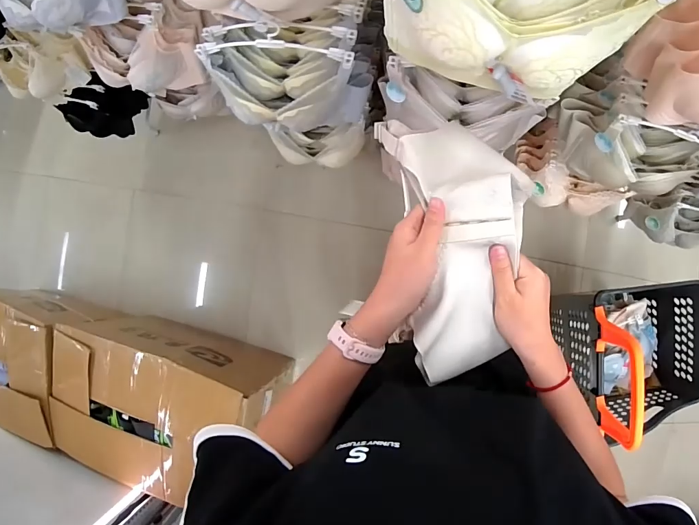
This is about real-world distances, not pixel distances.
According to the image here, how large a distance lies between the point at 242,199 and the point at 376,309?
1.23 m

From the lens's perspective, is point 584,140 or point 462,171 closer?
point 462,171

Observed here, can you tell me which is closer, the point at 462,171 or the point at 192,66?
the point at 462,171

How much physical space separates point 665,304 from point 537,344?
3.511 feet

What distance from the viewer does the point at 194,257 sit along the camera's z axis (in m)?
1.49

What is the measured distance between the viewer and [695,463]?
4.394 ft

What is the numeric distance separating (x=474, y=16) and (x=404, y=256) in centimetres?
23.6

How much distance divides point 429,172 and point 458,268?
10.0 centimetres

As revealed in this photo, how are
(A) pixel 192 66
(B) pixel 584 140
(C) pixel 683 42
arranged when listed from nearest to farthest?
(C) pixel 683 42 < (B) pixel 584 140 < (A) pixel 192 66

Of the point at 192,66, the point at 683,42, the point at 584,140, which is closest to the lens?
the point at 683,42

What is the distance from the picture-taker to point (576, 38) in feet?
1.09

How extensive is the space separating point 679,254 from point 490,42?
1.73 m

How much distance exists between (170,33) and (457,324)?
79.8 centimetres

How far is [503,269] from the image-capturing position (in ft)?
1.26

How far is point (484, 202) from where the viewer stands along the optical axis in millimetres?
384

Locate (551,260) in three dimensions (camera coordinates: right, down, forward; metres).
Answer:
(0.758, -0.010, 1.481)

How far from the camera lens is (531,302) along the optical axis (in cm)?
37.2

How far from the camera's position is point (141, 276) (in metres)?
1.51

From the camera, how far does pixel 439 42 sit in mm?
380

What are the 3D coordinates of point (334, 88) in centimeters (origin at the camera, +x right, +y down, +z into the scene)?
(-3.6, -29.2, 68.4)

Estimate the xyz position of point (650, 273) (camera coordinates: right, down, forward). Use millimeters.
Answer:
(1227, 44, 1437)

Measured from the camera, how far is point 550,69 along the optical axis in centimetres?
36.5

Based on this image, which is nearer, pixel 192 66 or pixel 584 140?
pixel 584 140
